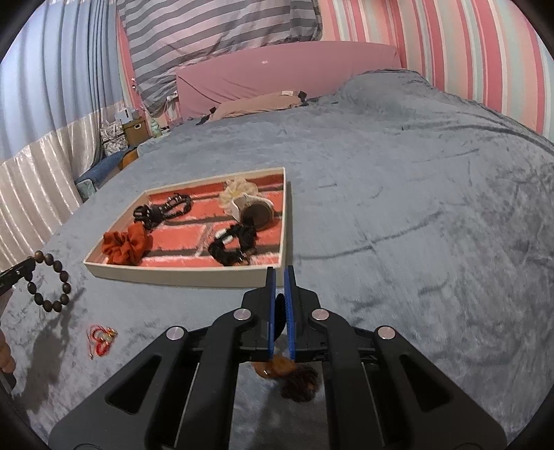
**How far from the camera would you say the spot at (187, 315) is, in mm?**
198 millimetres

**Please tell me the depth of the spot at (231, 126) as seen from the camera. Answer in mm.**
991 millimetres

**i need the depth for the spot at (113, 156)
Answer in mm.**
1466 millimetres

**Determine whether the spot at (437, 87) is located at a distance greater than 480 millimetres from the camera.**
yes

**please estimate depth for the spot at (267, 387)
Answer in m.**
0.134 metres

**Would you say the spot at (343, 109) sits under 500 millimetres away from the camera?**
no

